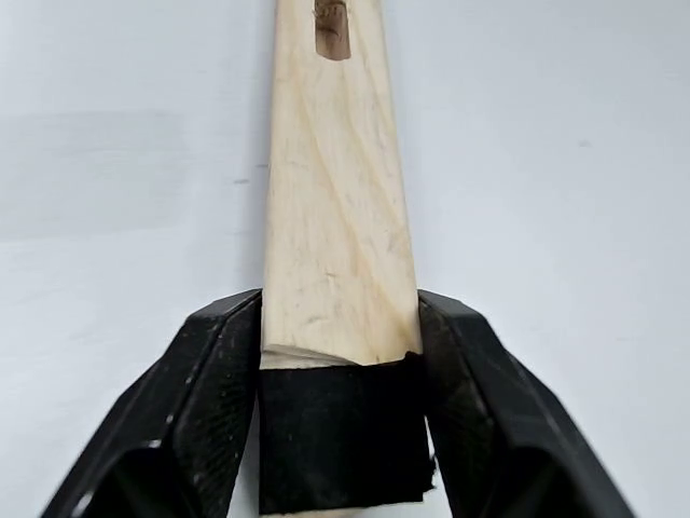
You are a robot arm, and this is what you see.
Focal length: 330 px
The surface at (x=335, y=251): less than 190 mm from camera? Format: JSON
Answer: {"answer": true}
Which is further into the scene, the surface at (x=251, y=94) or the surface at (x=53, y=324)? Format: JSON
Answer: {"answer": "surface at (x=251, y=94)"}
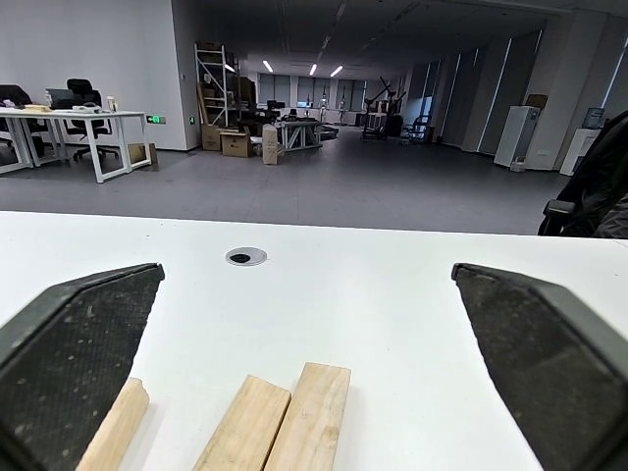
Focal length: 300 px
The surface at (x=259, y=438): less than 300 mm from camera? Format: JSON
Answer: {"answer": true}
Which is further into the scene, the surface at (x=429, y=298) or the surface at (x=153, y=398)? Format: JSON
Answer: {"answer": "surface at (x=429, y=298)"}
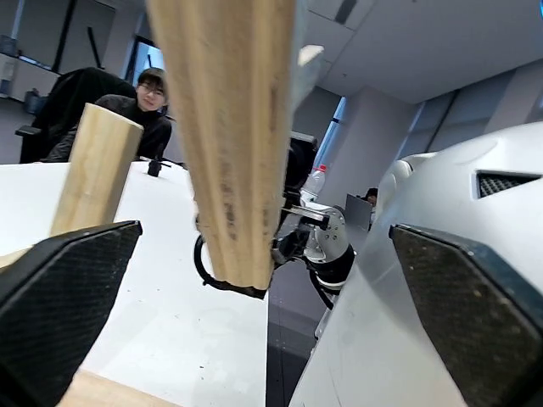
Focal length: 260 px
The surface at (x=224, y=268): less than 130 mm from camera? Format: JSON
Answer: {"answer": false}
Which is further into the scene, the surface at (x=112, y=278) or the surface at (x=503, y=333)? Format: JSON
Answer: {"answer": "surface at (x=112, y=278)"}
